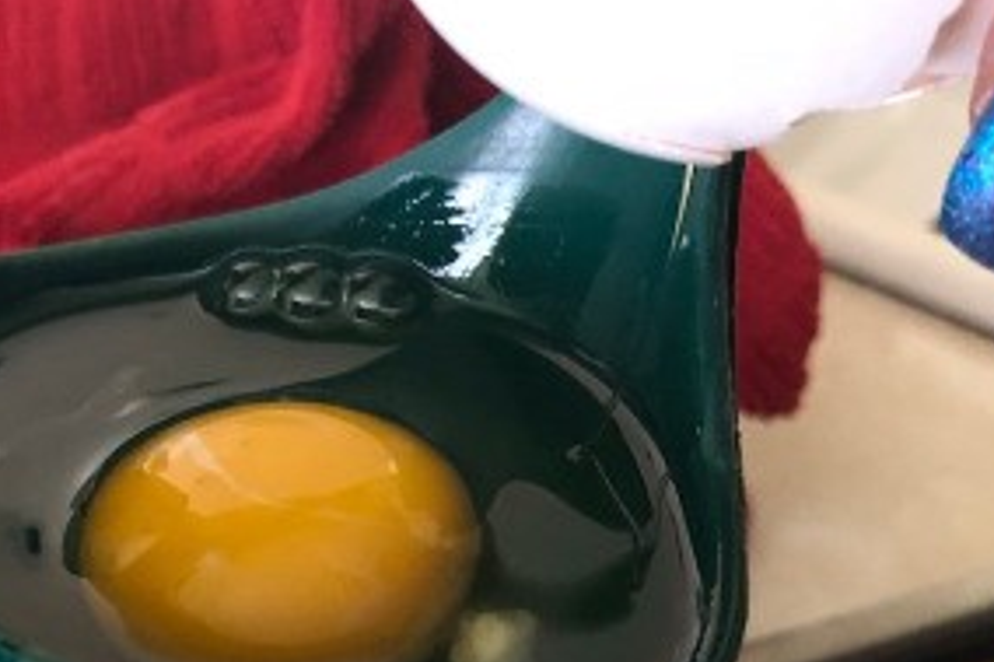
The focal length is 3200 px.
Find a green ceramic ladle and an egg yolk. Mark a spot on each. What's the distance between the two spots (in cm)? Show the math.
Green ceramic ladle: at (393, 218), depth ≈ 33.0 cm
Egg yolk: at (281, 541), depth ≈ 30.6 cm
Difference in the image plane ≈ 3.6 cm
Depth difference = 33.0 - 30.6 = 2.4 cm
Distance = √(difference in the image plane² + depth difference²) = √(3.6² + 2.4²) = 4.3 cm
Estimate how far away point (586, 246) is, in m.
0.319
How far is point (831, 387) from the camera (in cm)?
47.0
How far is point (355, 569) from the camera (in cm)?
30.6
